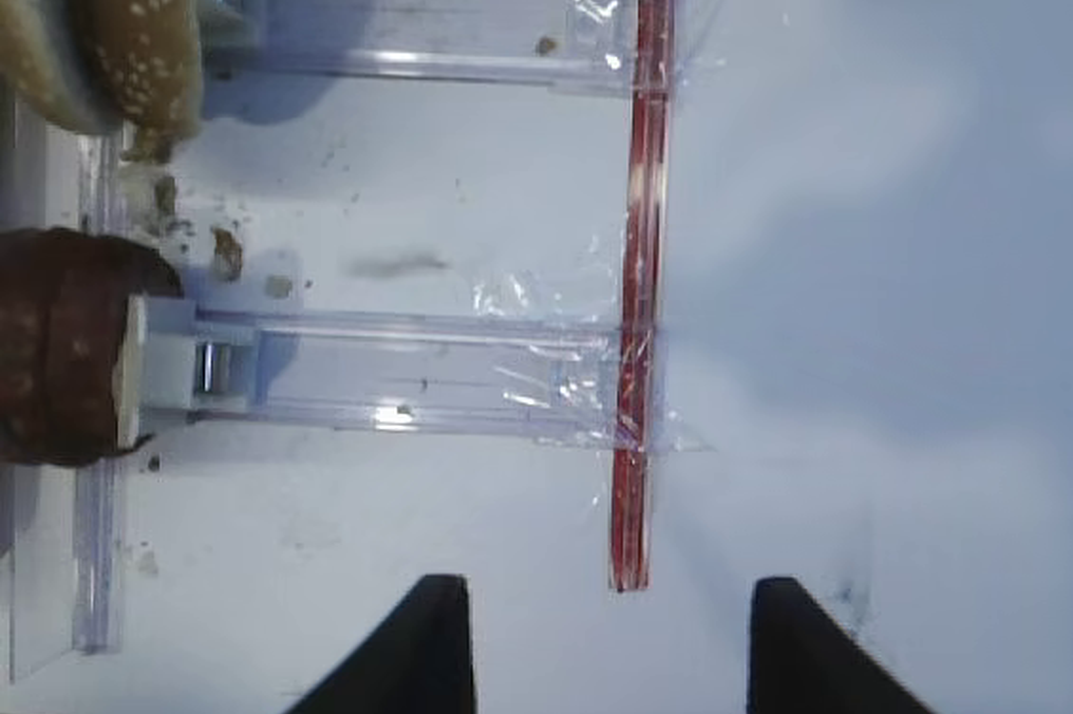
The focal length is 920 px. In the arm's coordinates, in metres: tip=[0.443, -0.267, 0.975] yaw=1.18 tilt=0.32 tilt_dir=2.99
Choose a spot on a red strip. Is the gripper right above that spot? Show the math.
Red strip: at (639, 327)
Spot straight below the gripper: (650, 464)
Error right in the picture: about -0.004 m
Error up in the picture: about 0.042 m
Picture right, in the arm's axes = (cos(yaw), sin(yaw)) = (cos(1.18), sin(1.18)) = (0.381, 0.925)
Picture up, in the arm's axes = (-sin(yaw), cos(yaw)) = (-0.925, 0.381)
Move = error right * picture right + error up * picture up = -0.004 * (0.381, 0.925) + 0.042 * (-0.925, 0.381) = (-0.040, 0.012) m
New position = tip + move = (0.443, -0.267) + (-0.040, 0.012) = (0.403, -0.255) m
Length of the move = sqrt((-0.040)^2 + 0.012^2) = 0.042 m
Lined up (within 0.02 m)? 0.042 >= 0.02, so no
